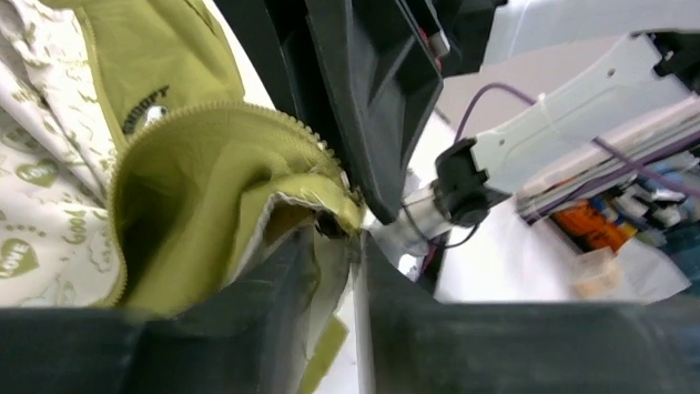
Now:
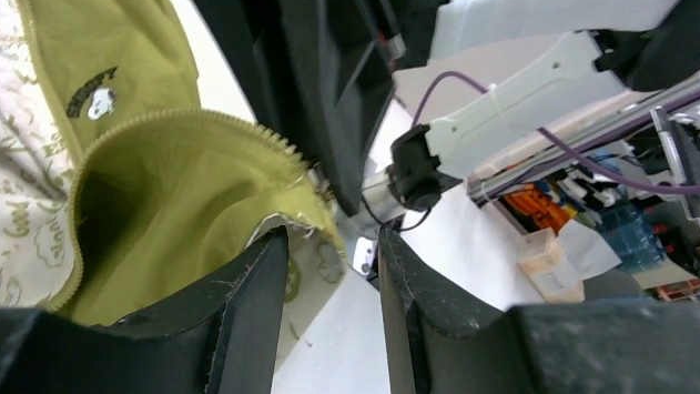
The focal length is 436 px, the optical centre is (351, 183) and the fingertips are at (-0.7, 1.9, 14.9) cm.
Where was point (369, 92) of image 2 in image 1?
[413, 94]
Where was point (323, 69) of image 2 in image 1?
[352, 64]
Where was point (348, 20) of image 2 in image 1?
[384, 16]
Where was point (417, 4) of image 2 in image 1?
[471, 6]
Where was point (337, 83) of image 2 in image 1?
[372, 82]
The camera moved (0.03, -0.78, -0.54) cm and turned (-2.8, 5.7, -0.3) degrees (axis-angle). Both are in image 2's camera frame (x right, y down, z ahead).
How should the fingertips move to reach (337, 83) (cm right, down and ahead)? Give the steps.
In image 1: (372, 82)
Lens distortion: small
Corrected for the turn = (372, 82) rotated by (2.8, -5.7, 0.3) degrees = (329, 59)
Parallax in y = 59 - 83 = -24 px
Pixels from centre = 59 - 183 = -124 px
Depth = (focal length * move down - pixels from centre * move ahead) / parallax = (436 * (-0.78) - (-124) * (-0.54)) / (-24) = (-340.08 - 66.96) / (-24) = -407.04 / (-24) = 17.0 cm
Right of the camera = (x - centre x) * depth / focal length = (337 - 351) * 17.0 / 436 = -0.5 cm
Down from the camera = (y - centre y) * depth / focal length = (83 - 183) * 17.0 / 436 = -3.9 cm
Offset = (right, down, depth) - fingertips = (-0.5, -3.9, 17.0) - (-0.7, 1.9, 14.9) = (0.2, -5.8, 2.1) cm
Between the fingers? no
